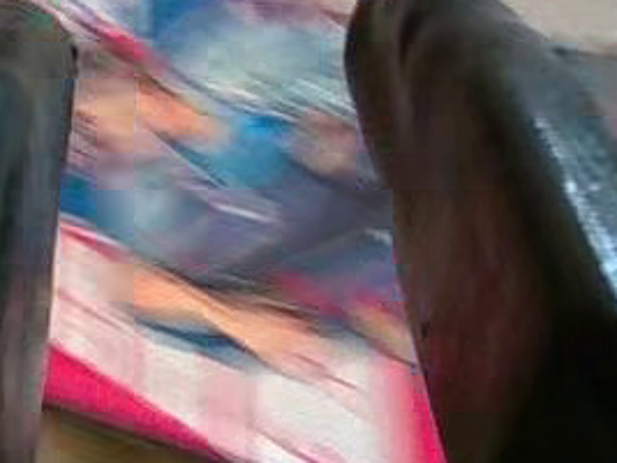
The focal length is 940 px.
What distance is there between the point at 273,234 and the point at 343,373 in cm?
4.6

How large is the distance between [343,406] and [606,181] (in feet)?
0.66

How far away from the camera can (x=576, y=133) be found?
6.8cm

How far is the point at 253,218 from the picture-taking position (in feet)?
0.93

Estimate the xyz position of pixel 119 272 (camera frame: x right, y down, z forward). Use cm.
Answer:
(-5.8, 1.2, 27.7)

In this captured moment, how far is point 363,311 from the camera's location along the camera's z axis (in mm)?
271

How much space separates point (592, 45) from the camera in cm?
31.4

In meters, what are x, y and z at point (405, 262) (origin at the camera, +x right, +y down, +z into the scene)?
(0.009, 0.003, 0.089)

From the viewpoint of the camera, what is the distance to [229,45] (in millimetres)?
311

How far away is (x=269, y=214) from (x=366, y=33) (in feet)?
0.62

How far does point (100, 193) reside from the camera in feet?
0.94

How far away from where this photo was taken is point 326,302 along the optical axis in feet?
0.89

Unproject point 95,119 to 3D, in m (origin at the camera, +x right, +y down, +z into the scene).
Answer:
(-0.071, -0.037, 0.297)

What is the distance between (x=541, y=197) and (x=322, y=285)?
21.0cm

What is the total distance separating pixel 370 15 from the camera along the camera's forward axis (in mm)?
96

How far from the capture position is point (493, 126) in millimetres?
69

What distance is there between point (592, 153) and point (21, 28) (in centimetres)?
5.1
